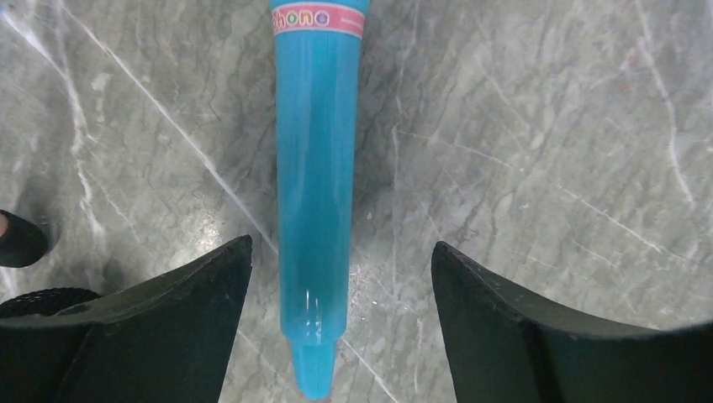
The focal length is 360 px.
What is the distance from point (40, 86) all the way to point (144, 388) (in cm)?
14.9

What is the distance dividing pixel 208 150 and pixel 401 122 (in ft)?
0.309

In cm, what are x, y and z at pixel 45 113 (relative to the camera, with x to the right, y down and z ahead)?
(-13.4, -3.9, 15.6)

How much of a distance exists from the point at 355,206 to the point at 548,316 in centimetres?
12.1

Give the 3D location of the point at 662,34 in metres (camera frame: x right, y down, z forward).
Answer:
(0.171, -0.094, 0.200)

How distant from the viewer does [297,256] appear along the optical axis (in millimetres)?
154

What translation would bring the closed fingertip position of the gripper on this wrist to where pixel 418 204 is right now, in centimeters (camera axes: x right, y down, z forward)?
(3.9, -1.7, 4.2)

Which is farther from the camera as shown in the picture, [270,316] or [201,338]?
[270,316]

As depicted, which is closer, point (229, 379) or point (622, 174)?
point (229, 379)

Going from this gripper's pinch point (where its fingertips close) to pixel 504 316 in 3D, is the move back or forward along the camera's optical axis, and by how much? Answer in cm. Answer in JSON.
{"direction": "back", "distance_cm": 7.3}

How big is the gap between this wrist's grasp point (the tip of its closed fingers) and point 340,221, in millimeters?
13

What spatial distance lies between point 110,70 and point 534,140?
210mm

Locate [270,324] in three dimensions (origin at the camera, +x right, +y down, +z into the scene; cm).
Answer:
(-4.4, 6.3, 18.9)

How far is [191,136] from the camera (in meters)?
0.167

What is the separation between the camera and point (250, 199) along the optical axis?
0.579ft

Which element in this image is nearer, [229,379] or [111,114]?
[111,114]

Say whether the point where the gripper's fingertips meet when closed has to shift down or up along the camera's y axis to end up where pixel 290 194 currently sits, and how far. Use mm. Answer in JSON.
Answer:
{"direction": "up", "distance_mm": 21}

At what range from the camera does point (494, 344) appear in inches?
3.23

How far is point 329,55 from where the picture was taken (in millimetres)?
137

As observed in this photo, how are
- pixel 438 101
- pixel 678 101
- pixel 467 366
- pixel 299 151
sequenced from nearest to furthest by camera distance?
pixel 467 366 → pixel 299 151 → pixel 438 101 → pixel 678 101

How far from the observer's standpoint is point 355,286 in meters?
0.193

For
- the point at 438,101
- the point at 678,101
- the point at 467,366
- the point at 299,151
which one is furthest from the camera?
the point at 678,101

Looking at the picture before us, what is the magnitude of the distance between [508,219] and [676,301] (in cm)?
13.8

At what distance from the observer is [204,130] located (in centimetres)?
16.8

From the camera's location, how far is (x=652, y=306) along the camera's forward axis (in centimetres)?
23.0

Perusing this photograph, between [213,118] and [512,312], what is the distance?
14.8 cm

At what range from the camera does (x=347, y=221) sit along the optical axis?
0.162m
